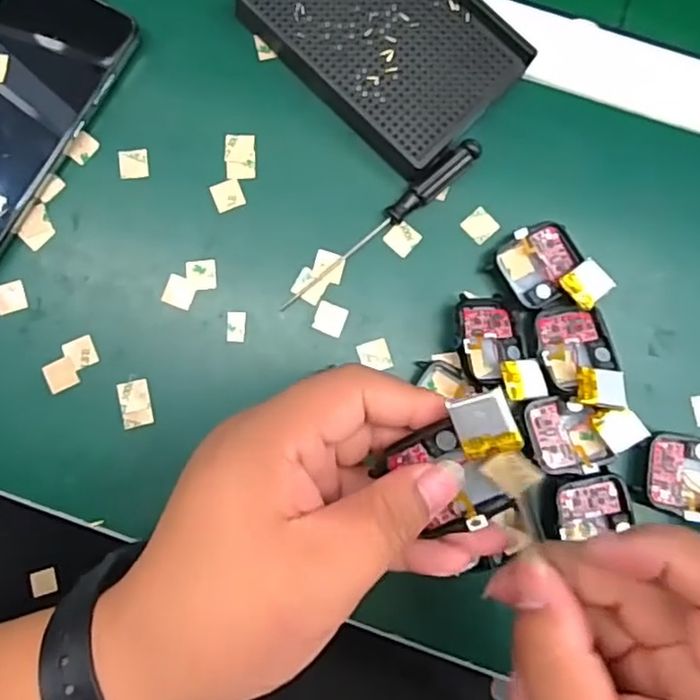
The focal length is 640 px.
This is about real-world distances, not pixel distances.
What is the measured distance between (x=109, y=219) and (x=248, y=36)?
12.7 centimetres

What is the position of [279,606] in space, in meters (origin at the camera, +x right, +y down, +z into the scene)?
(-0.022, 0.075, 0.200)

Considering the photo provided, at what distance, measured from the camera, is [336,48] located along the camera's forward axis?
327 mm

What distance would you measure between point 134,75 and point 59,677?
11.10 inches

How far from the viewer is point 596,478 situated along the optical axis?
340 mm

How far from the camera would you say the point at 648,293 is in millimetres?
357

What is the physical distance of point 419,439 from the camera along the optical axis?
0.789 ft

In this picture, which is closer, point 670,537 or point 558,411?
point 670,537

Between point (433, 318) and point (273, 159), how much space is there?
121mm

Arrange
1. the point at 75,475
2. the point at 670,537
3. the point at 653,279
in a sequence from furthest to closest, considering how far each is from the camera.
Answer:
the point at 653,279 > the point at 75,475 > the point at 670,537

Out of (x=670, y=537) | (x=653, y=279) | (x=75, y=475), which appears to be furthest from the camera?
(x=653, y=279)

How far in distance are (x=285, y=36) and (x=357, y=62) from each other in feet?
0.134

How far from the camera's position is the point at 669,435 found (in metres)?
0.350

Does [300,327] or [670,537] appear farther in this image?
[300,327]

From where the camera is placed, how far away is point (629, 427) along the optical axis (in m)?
0.333

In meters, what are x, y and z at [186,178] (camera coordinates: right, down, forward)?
(-0.089, -0.094, 0.331)

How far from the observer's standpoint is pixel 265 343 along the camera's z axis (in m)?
0.334

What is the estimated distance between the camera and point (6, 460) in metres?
0.323

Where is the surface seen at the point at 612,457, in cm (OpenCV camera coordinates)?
(12.5, 4.9, 33.6)

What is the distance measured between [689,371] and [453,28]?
219 millimetres

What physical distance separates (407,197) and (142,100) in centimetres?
15.4

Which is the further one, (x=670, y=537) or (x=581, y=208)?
(x=581, y=208)

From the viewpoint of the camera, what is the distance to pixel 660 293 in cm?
35.9
